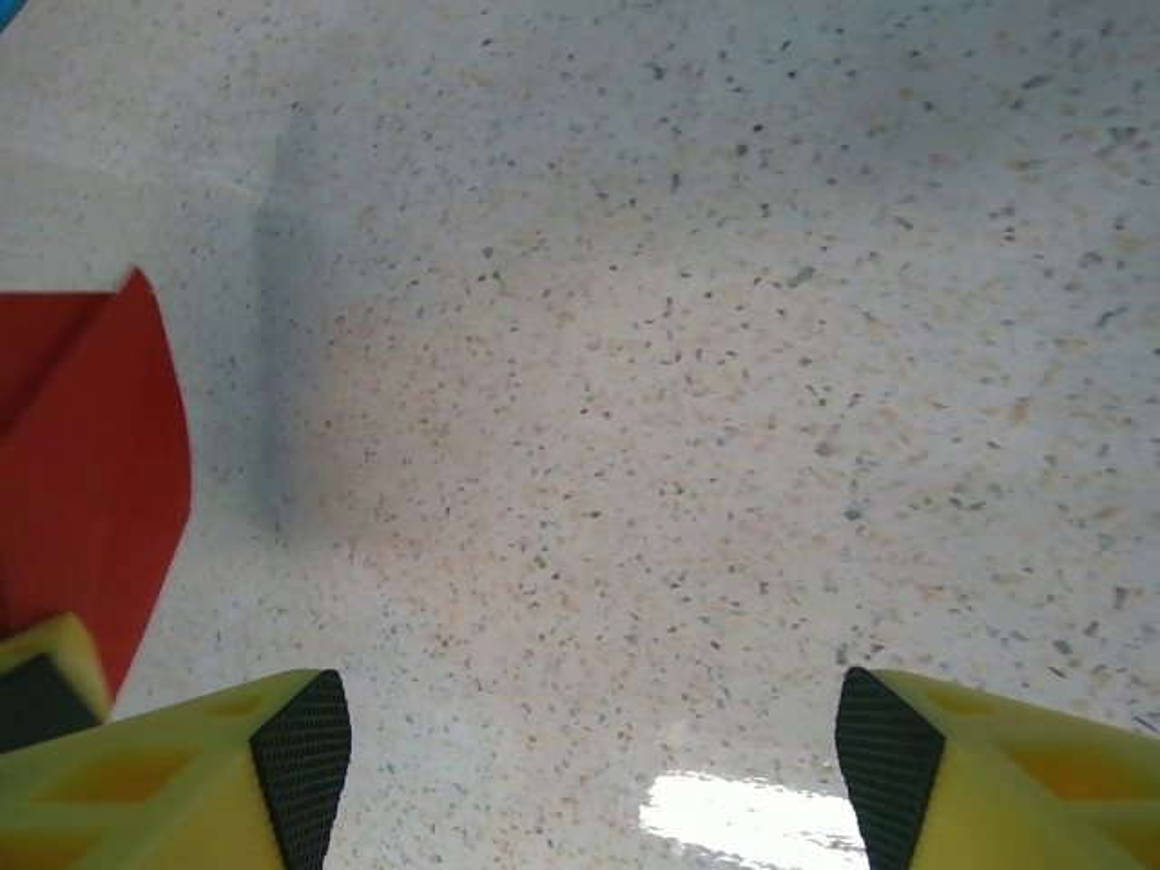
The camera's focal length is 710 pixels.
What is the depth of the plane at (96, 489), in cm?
25.7
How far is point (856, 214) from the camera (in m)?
0.172
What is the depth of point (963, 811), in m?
0.063
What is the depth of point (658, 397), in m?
0.206
